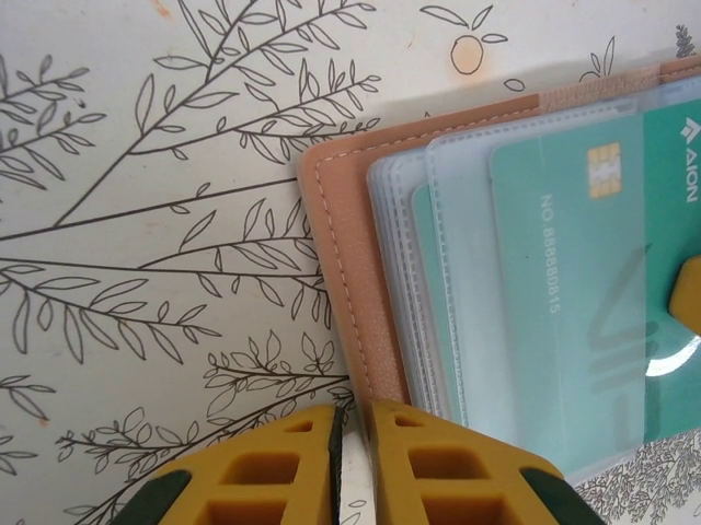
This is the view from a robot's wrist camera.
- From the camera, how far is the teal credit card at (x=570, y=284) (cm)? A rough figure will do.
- It's roughly 10 centimetres from the lens.
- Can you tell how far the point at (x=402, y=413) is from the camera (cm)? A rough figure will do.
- 8 centimetres from the camera.
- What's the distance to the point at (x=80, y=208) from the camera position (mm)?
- Maybe 69 millimetres.
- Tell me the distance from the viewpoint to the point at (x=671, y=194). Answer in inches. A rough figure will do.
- Close to 4 inches.
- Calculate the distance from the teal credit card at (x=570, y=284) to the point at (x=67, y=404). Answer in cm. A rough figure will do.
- Close to 10 centimetres.
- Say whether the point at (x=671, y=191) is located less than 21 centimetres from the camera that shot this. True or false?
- True
